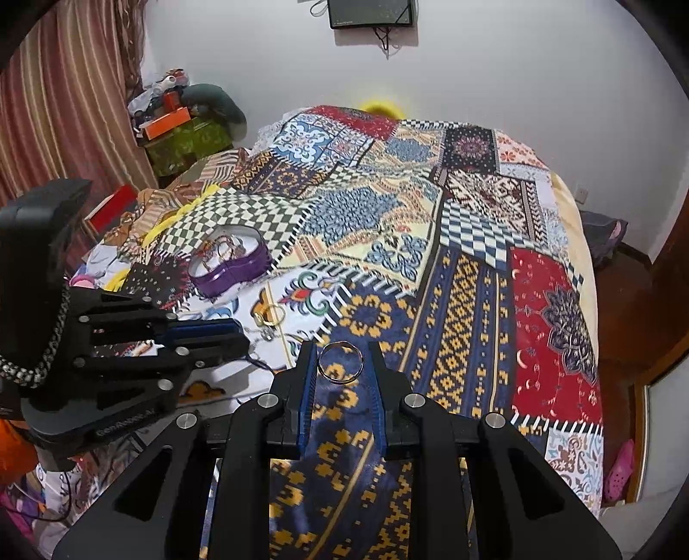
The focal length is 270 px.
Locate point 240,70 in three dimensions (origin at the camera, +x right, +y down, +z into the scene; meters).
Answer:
(-0.586, -1.322, 1.167)

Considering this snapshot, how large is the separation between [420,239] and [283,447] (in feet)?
0.766

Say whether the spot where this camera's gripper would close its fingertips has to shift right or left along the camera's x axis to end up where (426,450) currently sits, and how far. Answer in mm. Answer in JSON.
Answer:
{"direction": "right", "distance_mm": 22}

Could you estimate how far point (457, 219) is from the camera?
1.022 feet

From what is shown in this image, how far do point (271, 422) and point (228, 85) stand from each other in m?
1.913

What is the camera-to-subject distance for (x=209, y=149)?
1.414 m

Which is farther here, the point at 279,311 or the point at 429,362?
the point at 279,311

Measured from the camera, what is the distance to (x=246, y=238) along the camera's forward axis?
0.309 meters

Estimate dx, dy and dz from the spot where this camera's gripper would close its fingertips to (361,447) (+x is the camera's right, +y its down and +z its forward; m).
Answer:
(0.014, 0.059, 0.006)

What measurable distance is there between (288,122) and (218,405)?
2.105ft

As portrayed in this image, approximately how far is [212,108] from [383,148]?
1.332 metres

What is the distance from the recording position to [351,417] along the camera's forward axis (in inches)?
5.83

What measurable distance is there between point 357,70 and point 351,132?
2.746ft

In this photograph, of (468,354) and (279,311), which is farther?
(279,311)

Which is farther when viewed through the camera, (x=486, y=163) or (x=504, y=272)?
(x=486, y=163)

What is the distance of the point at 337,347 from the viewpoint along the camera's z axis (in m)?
0.187

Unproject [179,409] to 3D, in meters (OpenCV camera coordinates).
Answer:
(-0.110, 0.087, 0.149)

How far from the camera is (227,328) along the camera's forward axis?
16.6cm

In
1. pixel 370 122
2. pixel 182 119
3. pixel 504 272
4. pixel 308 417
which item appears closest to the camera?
pixel 308 417

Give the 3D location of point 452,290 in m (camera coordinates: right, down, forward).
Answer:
(0.109, 0.006, 0.231)

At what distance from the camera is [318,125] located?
1.886 feet

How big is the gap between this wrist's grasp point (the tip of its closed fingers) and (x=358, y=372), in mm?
48

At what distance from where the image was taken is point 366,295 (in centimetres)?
22.3

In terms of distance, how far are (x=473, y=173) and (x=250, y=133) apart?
1.565m

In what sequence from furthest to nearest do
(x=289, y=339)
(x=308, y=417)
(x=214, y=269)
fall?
1. (x=214, y=269)
2. (x=289, y=339)
3. (x=308, y=417)

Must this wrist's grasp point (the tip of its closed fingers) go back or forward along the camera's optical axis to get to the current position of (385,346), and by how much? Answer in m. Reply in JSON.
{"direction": "forward", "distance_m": 0.058}

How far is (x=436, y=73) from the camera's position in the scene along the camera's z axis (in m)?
0.901
